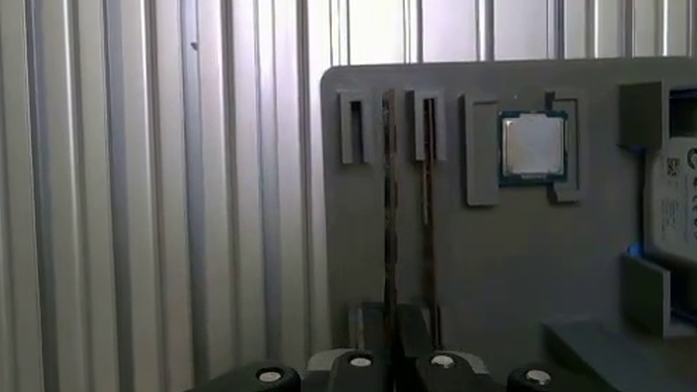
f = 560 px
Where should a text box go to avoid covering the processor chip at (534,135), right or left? Left.
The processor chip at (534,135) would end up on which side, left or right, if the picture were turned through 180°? Left.
